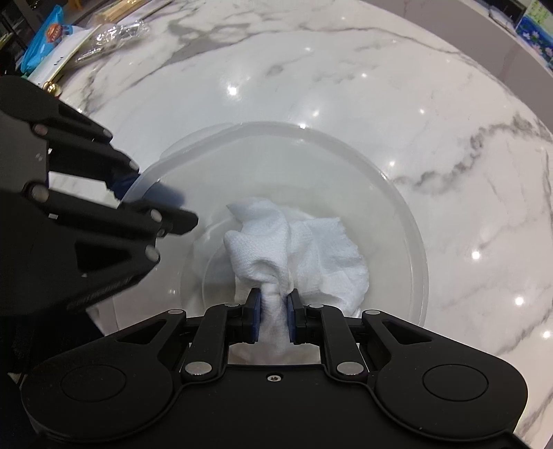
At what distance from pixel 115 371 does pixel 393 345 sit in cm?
7.5

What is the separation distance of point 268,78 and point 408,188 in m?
0.198

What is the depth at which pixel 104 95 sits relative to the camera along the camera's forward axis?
281 millimetres

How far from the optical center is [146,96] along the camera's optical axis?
271 millimetres

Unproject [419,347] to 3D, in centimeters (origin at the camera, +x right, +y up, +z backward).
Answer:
(4.1, -3.3, -6.0)

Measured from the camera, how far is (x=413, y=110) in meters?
0.248

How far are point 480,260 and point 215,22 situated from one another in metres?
0.488

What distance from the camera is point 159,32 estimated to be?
0.314m

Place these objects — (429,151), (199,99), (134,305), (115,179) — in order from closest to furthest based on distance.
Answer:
(115,179) → (134,305) → (429,151) → (199,99)

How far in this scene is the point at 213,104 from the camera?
25.8cm

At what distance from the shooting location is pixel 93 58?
307 millimetres

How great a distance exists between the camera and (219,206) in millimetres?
218

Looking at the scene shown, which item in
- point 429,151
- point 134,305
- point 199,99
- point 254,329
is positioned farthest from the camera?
point 199,99

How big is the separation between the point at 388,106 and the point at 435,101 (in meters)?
0.078

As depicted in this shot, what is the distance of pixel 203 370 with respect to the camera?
54 mm

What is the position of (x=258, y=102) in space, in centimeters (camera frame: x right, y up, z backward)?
(-1.8, 14.1, -25.5)

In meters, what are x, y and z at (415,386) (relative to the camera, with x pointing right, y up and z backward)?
(0.032, -0.035, -0.045)

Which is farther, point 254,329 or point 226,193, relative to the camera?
point 226,193

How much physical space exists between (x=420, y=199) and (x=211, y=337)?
8.95 inches

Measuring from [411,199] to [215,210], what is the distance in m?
0.181

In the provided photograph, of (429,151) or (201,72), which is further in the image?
(201,72)

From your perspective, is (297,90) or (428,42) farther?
(428,42)

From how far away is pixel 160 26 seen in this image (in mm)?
320
